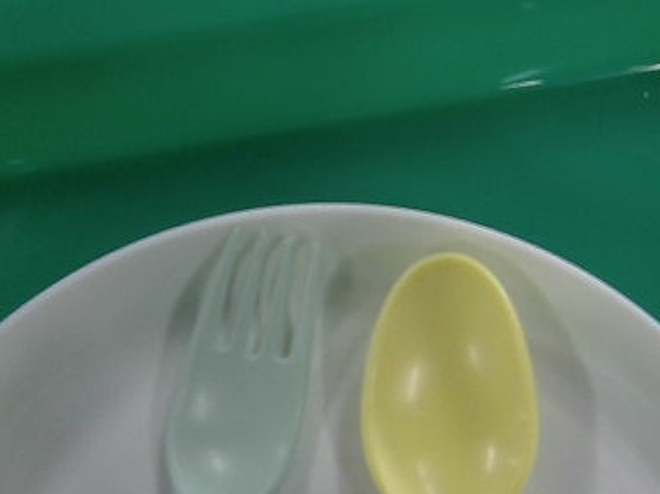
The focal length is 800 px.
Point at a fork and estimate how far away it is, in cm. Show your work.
Location: (237, 406)
Endpoints: (166, 466), (273, 490)
Span in pixels = √((273 − 166)² + (490 − 466)²) = 110 px
Real span ≈ 2.1 cm
Depth = focal length × real span / span in pixels = 800 × 2.1 / 110 = 15.3 cm
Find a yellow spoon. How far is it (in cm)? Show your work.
Location: (450, 387)
Endpoints: (377, 485), (522, 485)
Span in pixels = 522 − 377 = 145 px
Real span ≈ 2.8 cm
Depth = focal length × real span / span in pixels = 800 × 2.8 / 145 = 15.4 cm
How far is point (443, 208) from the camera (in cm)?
17.6
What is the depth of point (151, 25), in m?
0.146
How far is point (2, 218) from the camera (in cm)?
17.2
